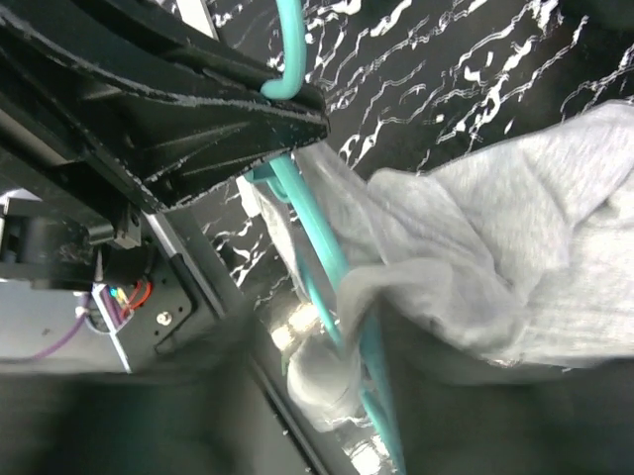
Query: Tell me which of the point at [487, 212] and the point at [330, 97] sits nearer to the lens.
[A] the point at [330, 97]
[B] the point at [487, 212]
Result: [B] the point at [487, 212]
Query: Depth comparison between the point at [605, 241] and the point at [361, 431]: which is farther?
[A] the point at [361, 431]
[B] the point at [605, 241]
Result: [A] the point at [361, 431]
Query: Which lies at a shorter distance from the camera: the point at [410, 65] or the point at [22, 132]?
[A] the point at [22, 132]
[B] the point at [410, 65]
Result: [A] the point at [22, 132]
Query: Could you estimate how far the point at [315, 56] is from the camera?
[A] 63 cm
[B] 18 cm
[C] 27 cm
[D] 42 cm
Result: [D] 42 cm
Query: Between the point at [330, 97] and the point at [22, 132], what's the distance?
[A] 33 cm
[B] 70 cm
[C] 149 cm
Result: [A] 33 cm
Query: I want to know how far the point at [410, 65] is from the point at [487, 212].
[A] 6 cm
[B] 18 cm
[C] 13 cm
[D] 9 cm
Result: [B] 18 cm
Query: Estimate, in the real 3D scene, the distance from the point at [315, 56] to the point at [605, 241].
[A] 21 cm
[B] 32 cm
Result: [B] 32 cm
